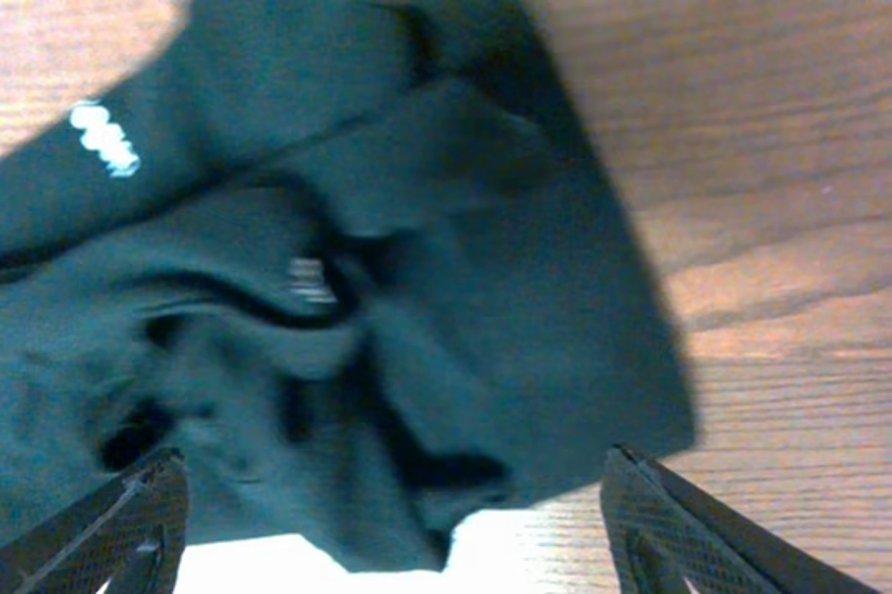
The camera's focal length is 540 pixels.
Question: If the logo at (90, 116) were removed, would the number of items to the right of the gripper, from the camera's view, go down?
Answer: no

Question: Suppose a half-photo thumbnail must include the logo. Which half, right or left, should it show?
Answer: left

